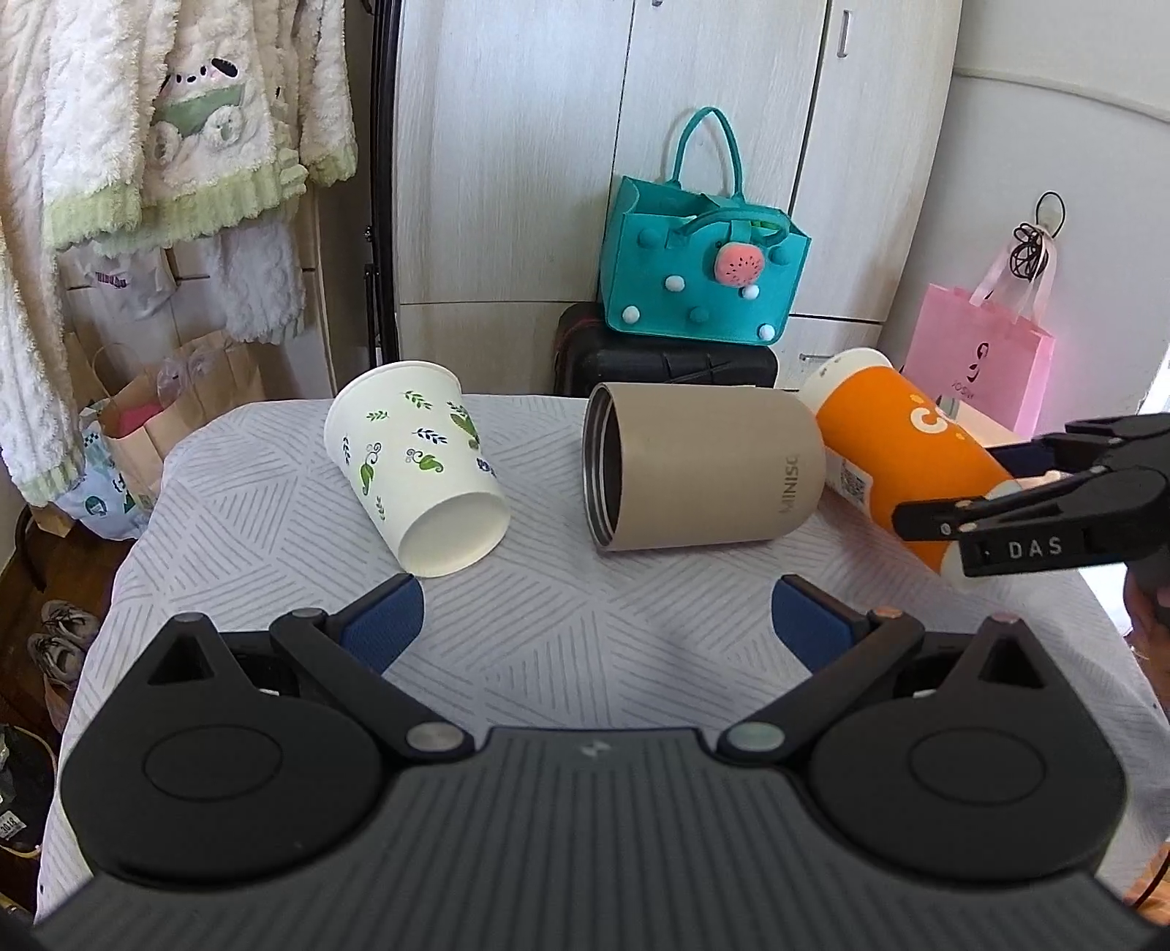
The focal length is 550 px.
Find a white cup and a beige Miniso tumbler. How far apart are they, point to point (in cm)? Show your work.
White cup: pixel (400, 431), depth ≈ 21.4 cm
Beige Miniso tumbler: pixel (680, 464), depth ≈ 21.5 cm
Gap across the image ≈ 11.4 cm
Depth gap = 21.5 − 21.4 = 0.1 cm
Distance = √(gap across the image² + depth gap²) = √(11.4² + 0.1²) = 11.4 cm
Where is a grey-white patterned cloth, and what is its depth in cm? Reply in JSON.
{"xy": [554, 632], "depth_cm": 21.2}
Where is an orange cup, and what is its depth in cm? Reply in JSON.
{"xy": [891, 450], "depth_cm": 23.8}
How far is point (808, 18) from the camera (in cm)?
66.0
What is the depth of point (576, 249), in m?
0.876
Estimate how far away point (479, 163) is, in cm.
75.1
